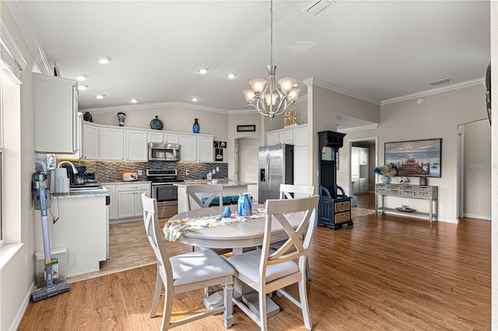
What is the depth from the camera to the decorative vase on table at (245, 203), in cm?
251.6
